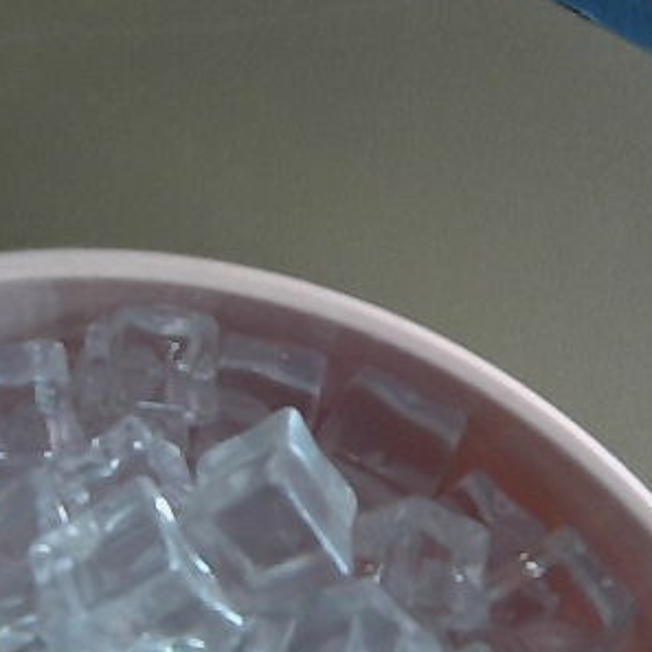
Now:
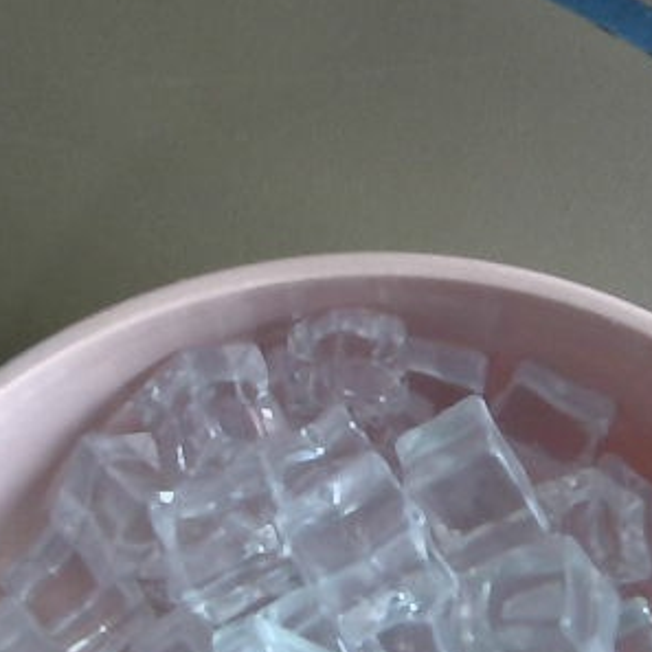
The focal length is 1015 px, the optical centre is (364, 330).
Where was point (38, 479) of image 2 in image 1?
out of view
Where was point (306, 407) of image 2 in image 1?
[101, 415]
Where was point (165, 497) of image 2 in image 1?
out of view
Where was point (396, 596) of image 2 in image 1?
[177, 641]
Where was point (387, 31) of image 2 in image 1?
out of view
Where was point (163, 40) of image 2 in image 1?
out of view
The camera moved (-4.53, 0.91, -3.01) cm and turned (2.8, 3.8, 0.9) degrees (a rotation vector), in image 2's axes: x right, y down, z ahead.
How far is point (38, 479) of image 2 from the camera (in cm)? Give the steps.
Same point in image 1: out of view, so can't triangulate
Depth by eye ≈ 20.9 cm
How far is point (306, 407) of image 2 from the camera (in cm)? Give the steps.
Same point in image 1: (101, 415)
Lens distortion: small
Corrected for the turn = (101, 415) rotated by (-2.8, -3.8, -0.9) degrees = (28, 472)
Disparity in x = 28 − 306 = -278 px
Pixels from centre = 28 − 364 = -336 px
Depth = (focal length × move right − pixels from centre × move ahead) ÷ disparity = (1015 × (-4.53) − (-336) × (-3.01)) ÷ (-278) = (-4597.95 − 1011.36) ÷ (-278) = -5609.31 ÷ (-278) = 20.2 cm
